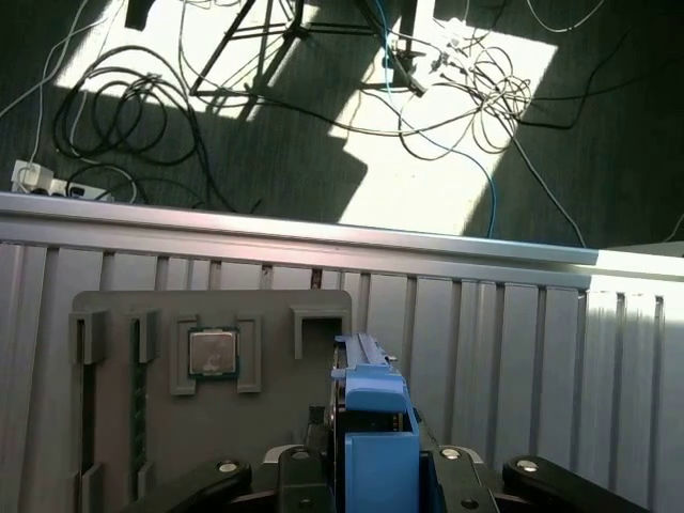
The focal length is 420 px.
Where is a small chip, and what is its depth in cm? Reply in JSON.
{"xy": [212, 358], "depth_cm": 30.8}
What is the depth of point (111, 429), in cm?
30.3
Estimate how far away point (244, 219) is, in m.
0.336
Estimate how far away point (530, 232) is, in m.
1.310
